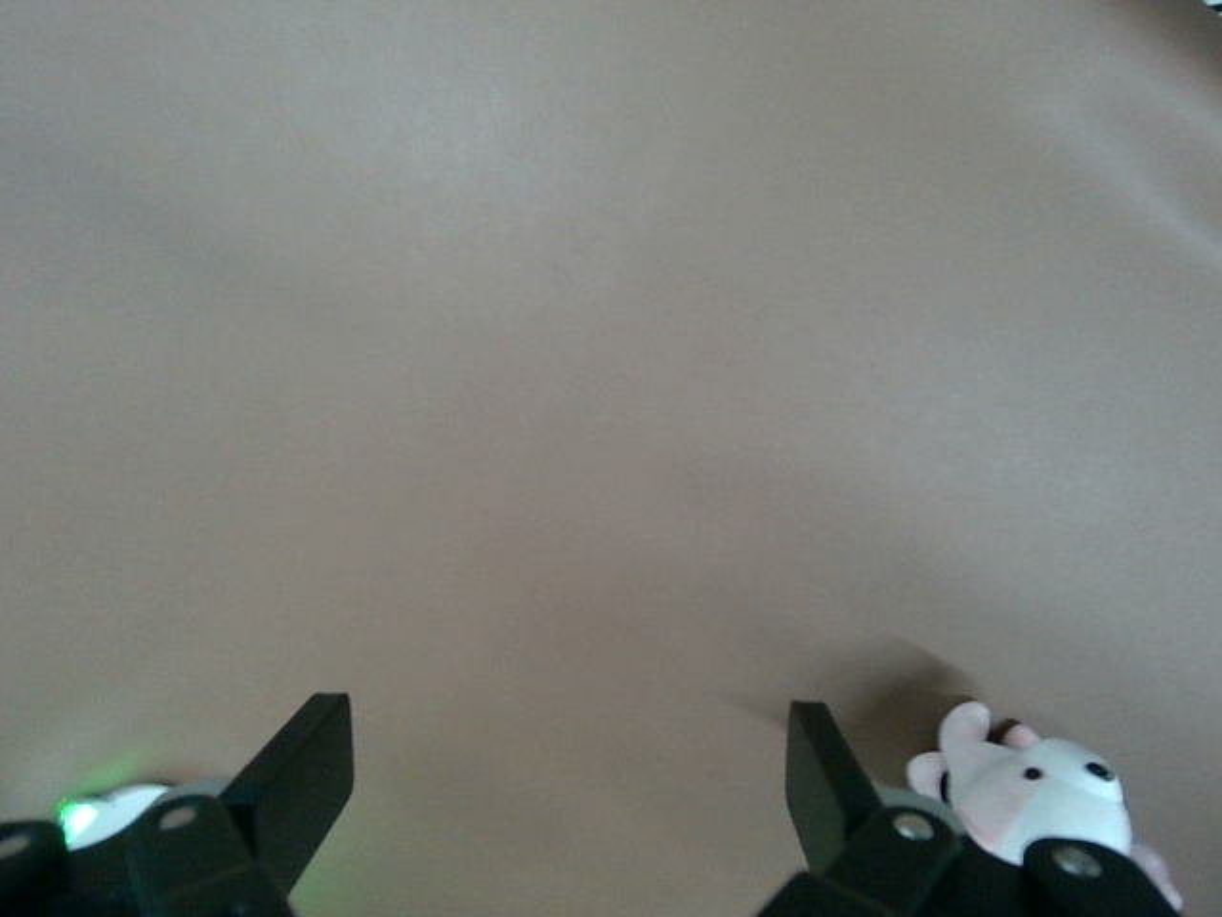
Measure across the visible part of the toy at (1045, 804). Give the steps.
Actual size ≈ 20.4 cm
Edges: (926, 753), (1154, 851)
Size in pixels = √((1154 − 926)² + (851 − 753)²) = 248 px
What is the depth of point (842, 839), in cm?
11.3
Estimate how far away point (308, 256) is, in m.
0.548
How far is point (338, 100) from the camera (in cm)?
52.4
